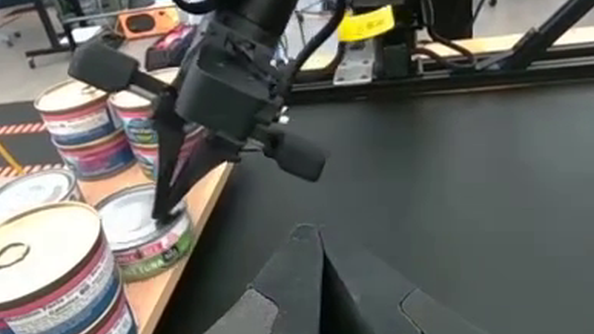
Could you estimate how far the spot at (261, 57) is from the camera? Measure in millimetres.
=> Maybe 342 millimetres.
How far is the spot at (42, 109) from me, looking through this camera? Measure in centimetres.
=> The depth is 47.1 centimetres.
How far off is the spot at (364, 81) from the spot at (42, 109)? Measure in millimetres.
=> 397 millimetres or so.
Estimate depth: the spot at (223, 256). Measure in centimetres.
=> Estimated at 44.2 centimetres.
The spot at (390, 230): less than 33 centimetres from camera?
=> No
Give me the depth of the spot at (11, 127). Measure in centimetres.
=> Roughly 304.1 centimetres.
